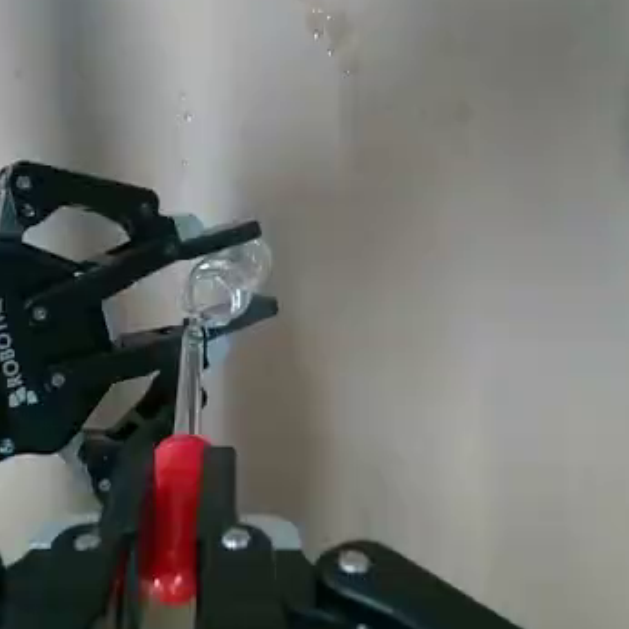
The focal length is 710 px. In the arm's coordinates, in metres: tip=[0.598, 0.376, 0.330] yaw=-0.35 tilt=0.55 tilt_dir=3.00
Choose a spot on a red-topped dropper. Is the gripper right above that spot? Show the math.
Red-topped dropper: at (173, 529)
Where the gripper would land: (483, 218)
Gap right in the picture ≈ 0.012 m, ignoring height (the point only appears left of the landing spot because of the viewpoint)
Gap up in the picture ≈ 0.004 m
Picture right, in the arm's axes = (cos(yaw), sin(yaw)) = (cos(-0.35), sin(-0.35)) = (0.939, -0.343)
Picture up, in the arm's axes = (-sin(yaw), cos(yaw)) = (0.343, 0.939)
Move = gap right × picture right + gap up × picture up = 0.012 × (0.939, -0.343) + 0.004 × (0.343, 0.939) = (0.013, 0.000) m
Goal = tip + move = (0.598, 0.376) + (0.013, 0.000) = (0.611, 0.376) m
Distance to move = √(0.013² + 0.000²) = 0.013 m
Lined up (within 0.02 m)? 0.013 < 0.02, so yes
